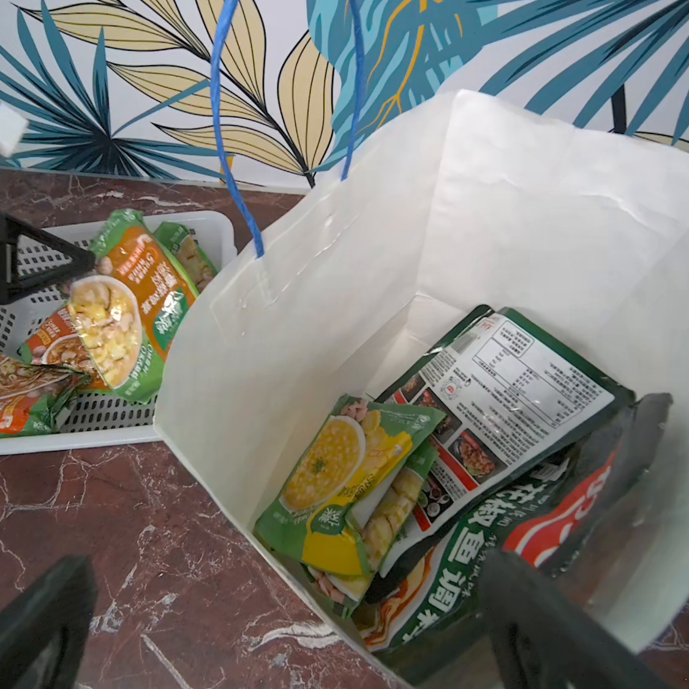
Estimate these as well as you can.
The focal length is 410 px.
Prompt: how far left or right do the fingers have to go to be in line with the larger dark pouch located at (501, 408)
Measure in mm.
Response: right by 165

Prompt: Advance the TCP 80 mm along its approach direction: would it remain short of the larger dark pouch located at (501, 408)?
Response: yes

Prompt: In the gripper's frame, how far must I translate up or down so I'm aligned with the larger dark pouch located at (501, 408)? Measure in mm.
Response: down by 99

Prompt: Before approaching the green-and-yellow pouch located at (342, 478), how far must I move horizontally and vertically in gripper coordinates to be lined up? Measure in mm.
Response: right by 48; down by 175

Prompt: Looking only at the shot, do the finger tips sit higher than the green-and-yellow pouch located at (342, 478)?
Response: no

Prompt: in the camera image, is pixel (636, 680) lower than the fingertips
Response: yes

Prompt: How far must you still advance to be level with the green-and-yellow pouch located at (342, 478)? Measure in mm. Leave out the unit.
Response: 208

